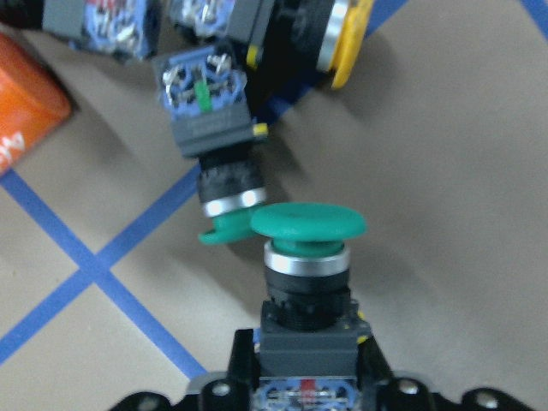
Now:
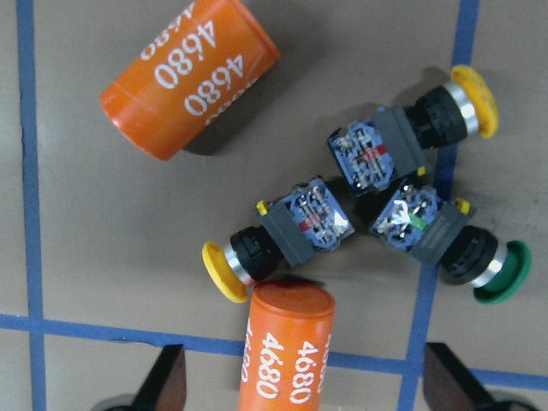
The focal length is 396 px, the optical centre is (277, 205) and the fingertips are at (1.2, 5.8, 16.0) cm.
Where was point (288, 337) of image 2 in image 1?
out of view
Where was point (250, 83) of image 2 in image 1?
out of view
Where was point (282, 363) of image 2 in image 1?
out of view
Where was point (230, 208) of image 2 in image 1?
out of view
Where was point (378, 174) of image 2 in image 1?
[208, 15]
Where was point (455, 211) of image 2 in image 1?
[245, 117]
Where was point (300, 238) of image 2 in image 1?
[76, 5]
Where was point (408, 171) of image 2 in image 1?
[238, 37]
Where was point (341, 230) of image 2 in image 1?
[125, 35]
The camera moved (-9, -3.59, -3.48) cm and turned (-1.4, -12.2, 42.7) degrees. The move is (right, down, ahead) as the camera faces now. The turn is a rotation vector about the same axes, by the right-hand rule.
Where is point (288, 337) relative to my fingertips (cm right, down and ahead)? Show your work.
Match in image 1: out of view, so can't triangulate
Depth by eye ≈ 19.5 cm
Right of the camera = (x - centre x) × depth / focal length = (288 - 277) × 19.5 / 396 = 0.5 cm
Down from the camera = (y - centre y) × depth / focal length = (337 - 205) × 19.5 / 396 = 6.5 cm
Offset = (right, down, depth) - fingertips = (0.5, 6.5, 19.5) - (1.2, 5.8, 16.0) = (-0.7, 0.7, 3.5) cm
Between the fingers? no
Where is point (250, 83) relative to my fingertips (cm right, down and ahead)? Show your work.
Match in image 1: out of view, so can't triangulate
Depth by eye ≈ 19.2 cm
Right of the camera = (x - centre x) × depth / focal length = (250 - 277) × 19.2 / 396 = -1.3 cm
Down from the camera = (y - centre y) × depth / focal length = (83 - 205) × 19.2 / 396 = -5.9 cm
Offset = (right, down, depth) - fingertips = (-1.3, -5.9, 19.2) - (1.2, 5.8, 16.0) = (-2.5, -11.7, 3.2) cm
Between the fingers? no
